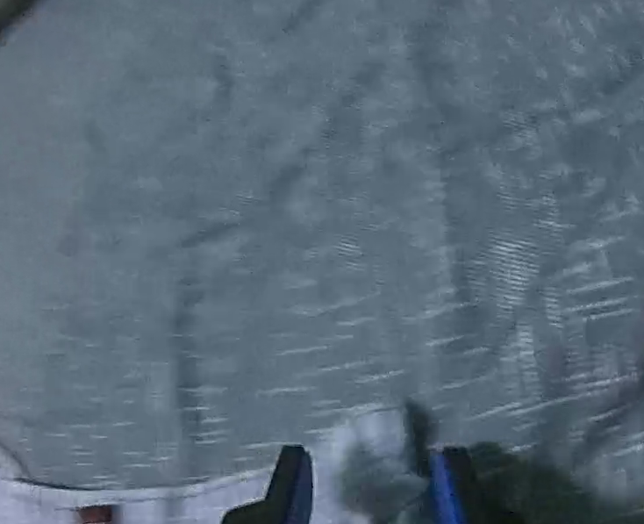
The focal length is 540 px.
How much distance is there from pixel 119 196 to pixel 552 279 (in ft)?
0.76

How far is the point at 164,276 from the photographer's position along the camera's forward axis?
0.23 metres

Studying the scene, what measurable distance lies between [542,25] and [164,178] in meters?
0.19

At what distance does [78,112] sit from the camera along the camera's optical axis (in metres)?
0.37

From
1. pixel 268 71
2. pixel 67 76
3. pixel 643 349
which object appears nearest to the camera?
pixel 643 349

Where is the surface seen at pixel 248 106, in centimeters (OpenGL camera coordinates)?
(-3.5, 7.3, -24.5)

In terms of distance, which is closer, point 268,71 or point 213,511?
point 213,511

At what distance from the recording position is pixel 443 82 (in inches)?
7.28

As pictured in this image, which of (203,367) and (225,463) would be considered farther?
(203,367)

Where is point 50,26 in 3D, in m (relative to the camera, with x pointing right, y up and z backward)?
(-0.309, 0.272, -0.517)

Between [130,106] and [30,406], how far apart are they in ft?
0.62

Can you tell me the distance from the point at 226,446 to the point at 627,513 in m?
0.13

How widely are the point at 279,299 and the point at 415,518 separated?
0.09 metres

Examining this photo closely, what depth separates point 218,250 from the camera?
219 mm

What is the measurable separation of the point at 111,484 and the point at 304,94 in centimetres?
18.8

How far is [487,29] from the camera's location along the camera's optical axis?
182 millimetres

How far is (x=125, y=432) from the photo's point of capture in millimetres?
216

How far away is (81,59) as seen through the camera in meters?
0.41

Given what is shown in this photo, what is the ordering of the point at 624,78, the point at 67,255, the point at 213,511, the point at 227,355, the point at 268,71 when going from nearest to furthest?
the point at 624,78, the point at 213,511, the point at 227,355, the point at 268,71, the point at 67,255

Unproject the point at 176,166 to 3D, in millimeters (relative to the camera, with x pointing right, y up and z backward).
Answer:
(-72, 48, -261)

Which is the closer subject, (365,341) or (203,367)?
(365,341)

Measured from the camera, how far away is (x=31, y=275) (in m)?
0.32

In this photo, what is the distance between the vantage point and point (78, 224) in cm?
30.3
